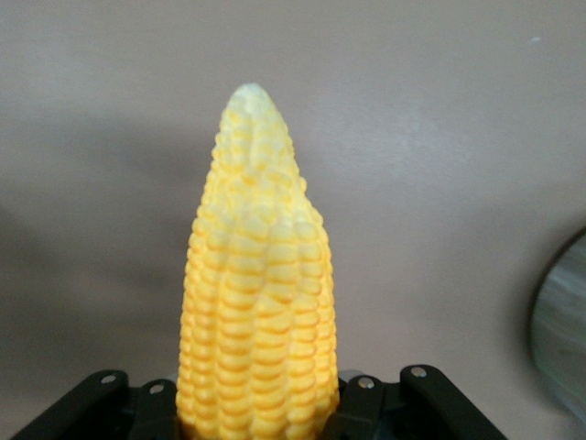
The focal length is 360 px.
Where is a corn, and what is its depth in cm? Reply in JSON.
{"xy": [259, 370], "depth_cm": 9.4}
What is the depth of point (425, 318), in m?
0.349
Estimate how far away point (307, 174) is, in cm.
31.8
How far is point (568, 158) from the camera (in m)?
0.317
